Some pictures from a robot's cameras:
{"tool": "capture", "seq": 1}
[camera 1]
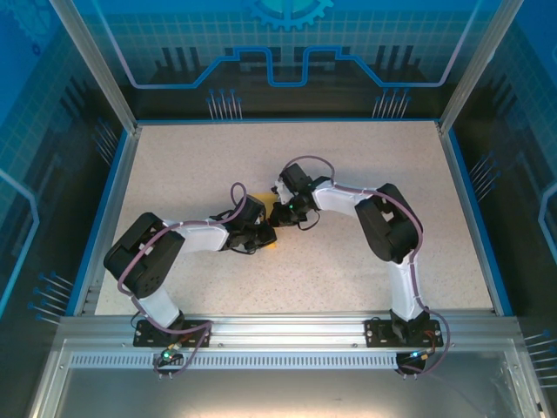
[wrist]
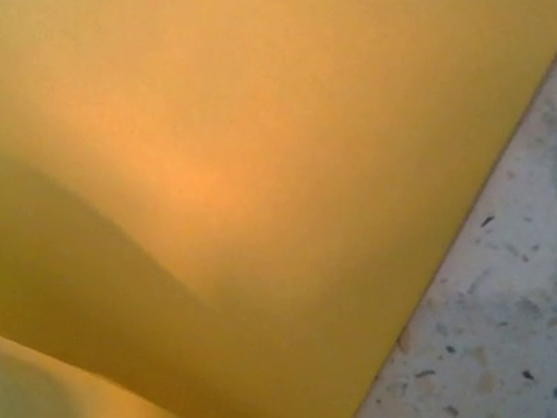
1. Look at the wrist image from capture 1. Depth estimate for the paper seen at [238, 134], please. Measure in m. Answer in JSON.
{"result_m": 0.090}
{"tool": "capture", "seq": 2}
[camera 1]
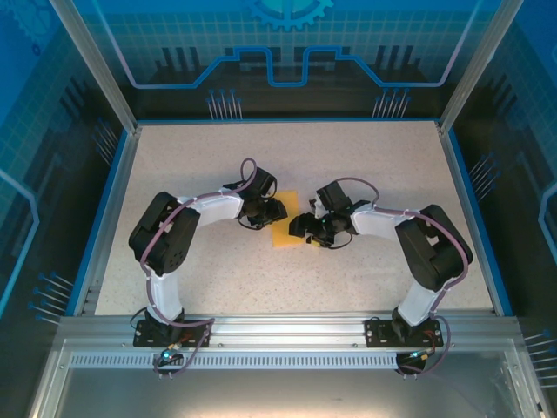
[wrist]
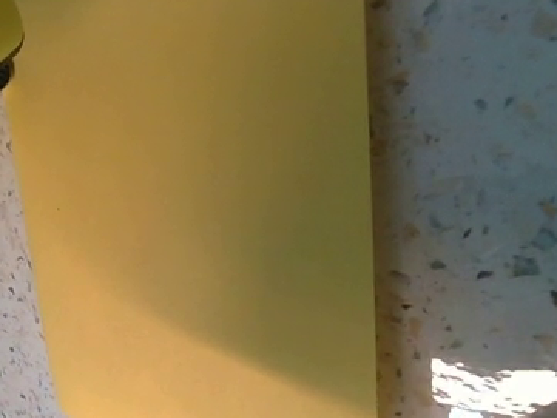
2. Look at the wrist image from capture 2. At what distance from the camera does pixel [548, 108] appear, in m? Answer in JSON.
{"result_m": 0.075}
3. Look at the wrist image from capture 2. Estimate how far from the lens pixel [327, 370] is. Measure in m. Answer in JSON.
{"result_m": 0.102}
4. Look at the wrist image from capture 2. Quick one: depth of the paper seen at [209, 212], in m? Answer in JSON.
{"result_m": 0.109}
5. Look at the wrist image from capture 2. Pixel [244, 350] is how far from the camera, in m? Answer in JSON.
{"result_m": 0.112}
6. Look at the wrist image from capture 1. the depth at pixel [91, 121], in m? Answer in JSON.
{"result_m": 0.102}
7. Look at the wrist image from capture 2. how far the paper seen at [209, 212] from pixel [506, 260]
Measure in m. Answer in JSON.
{"result_m": 0.051}
